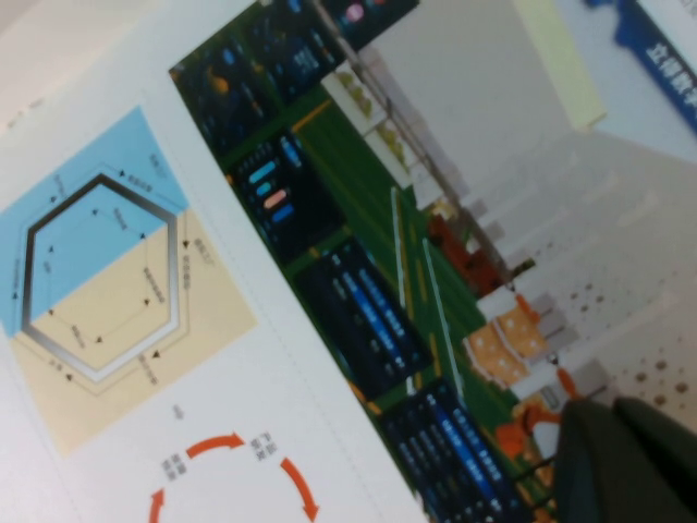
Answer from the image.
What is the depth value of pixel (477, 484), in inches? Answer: 5.3 inches
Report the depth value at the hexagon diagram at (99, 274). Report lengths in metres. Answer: 0.168 metres
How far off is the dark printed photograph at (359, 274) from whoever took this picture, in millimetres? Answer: 148 millimetres
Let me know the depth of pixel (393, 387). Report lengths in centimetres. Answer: 14.3 centimetres
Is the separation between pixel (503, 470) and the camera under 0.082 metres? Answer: No
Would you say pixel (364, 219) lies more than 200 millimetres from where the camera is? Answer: No
